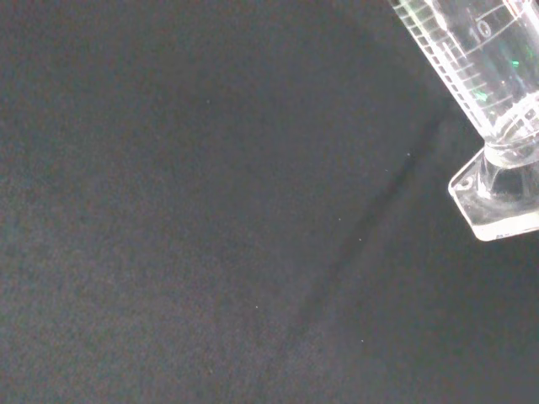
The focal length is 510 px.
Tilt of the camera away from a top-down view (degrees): 17
